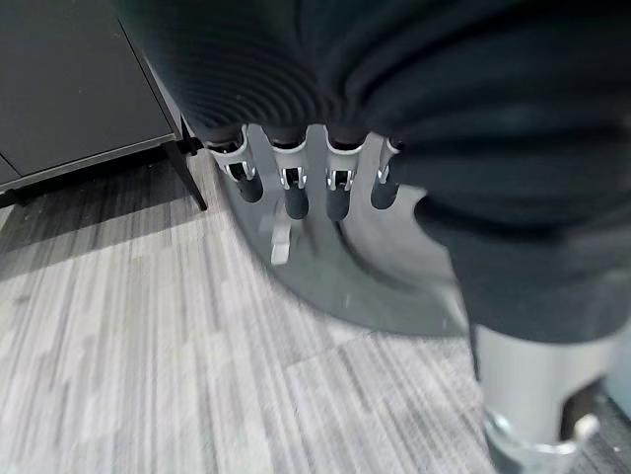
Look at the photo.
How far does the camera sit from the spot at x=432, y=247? 198 mm
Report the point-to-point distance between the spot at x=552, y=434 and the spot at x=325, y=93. 95 mm
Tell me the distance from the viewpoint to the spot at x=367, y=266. 210 mm
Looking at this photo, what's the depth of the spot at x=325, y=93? 66 mm
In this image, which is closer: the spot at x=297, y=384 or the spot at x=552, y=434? the spot at x=552, y=434
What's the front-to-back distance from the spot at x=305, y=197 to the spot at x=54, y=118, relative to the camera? 436 mm
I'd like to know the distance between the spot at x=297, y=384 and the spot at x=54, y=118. 693 mm
